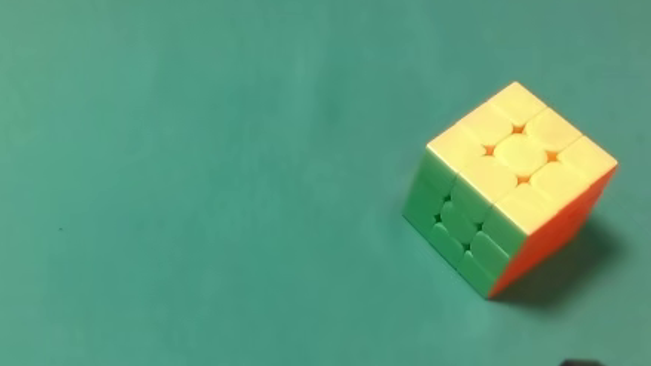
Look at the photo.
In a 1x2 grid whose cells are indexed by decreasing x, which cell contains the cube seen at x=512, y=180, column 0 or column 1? column 0
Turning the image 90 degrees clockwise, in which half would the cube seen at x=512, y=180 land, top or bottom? bottom
